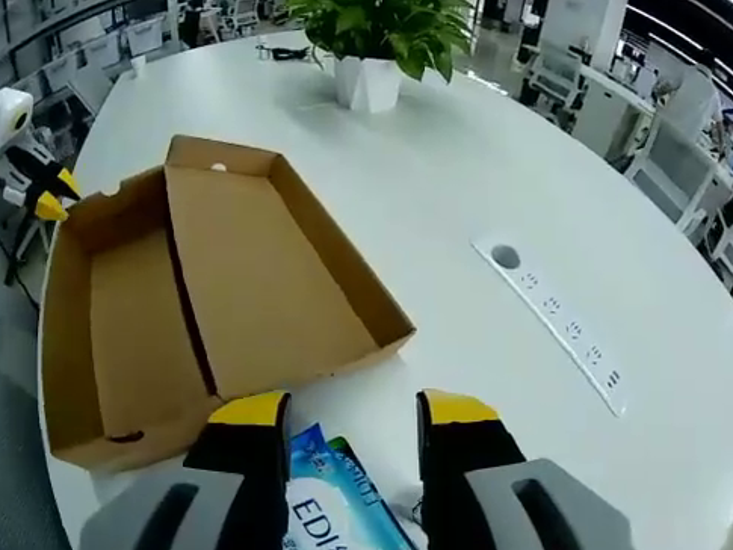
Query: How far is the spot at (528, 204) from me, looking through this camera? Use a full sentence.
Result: The estimated depth of the spot at (528, 204) from the camera is 0.458 m.
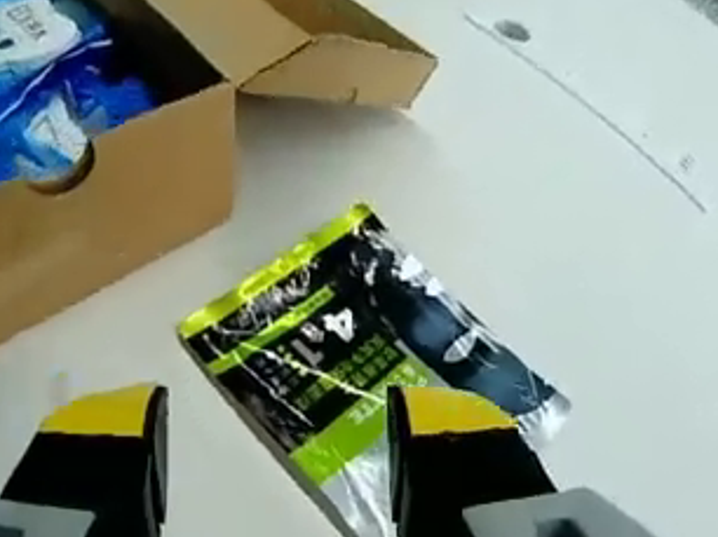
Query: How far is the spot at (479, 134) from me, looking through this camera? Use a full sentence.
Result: The estimated depth of the spot at (479, 134) from the camera is 0.336 m.
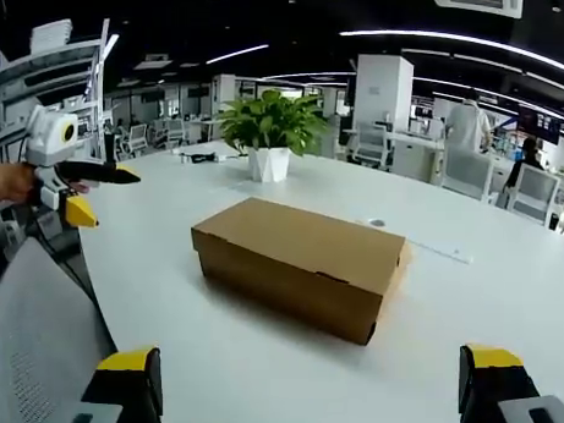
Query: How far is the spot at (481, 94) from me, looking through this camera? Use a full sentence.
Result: The estimated depth of the spot at (481, 94) from the camera is 4.522 m.
